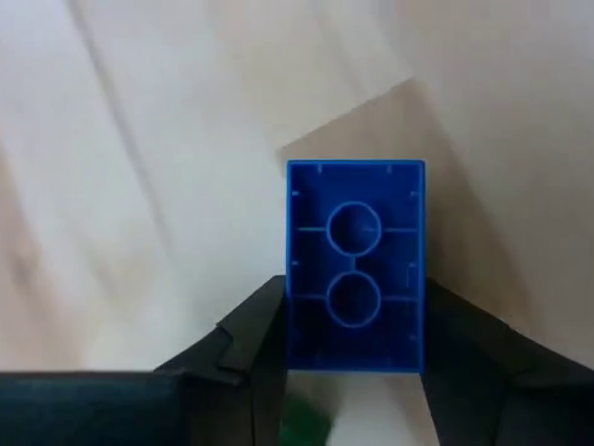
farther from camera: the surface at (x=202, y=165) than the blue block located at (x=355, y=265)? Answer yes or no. yes
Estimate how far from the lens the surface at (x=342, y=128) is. 12.1cm
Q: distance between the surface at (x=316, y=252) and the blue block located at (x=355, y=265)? 1.0cm
